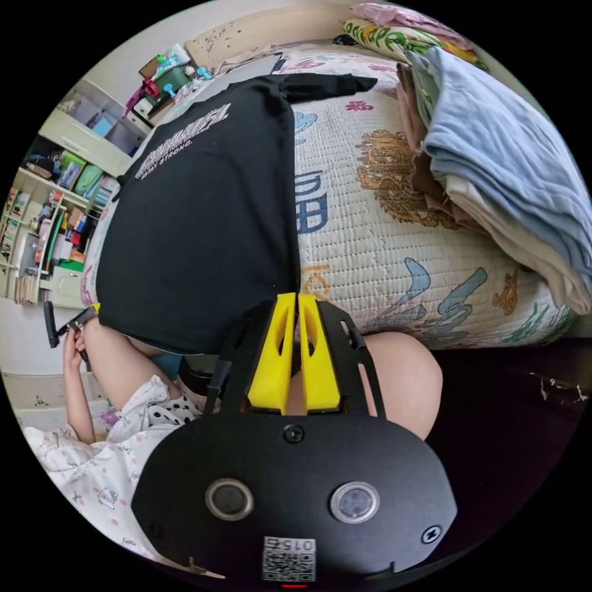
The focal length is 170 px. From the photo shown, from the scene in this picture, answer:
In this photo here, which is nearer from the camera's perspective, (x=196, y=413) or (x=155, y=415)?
(x=155, y=415)

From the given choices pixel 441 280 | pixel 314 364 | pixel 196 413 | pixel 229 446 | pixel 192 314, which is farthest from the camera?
pixel 196 413

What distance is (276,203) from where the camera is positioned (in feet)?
0.591

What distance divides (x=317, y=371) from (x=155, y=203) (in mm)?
389

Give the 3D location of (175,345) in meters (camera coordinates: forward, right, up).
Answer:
(0.190, -0.152, -0.055)

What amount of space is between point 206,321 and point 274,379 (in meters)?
0.148

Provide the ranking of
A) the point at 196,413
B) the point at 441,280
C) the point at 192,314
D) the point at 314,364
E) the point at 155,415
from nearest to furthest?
the point at 314,364
the point at 441,280
the point at 192,314
the point at 155,415
the point at 196,413

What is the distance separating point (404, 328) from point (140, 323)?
0.370 meters

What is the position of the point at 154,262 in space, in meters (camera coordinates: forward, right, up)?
(0.213, -0.213, 0.062)

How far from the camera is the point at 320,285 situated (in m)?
0.179

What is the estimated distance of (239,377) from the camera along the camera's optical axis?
2.63 inches

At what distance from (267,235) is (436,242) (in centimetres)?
18.2

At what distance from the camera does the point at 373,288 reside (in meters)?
0.164

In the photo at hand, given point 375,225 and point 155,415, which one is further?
point 155,415

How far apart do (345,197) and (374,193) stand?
34 mm

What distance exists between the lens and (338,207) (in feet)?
0.552

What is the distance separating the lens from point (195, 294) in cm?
18.7

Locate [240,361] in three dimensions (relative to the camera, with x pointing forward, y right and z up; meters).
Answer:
(0.073, -0.024, -0.026)

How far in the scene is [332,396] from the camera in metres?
0.060

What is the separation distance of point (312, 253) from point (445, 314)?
0.167m

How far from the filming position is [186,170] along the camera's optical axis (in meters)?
0.224

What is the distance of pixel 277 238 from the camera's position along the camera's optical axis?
0.580 feet

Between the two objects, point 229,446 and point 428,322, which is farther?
point 428,322
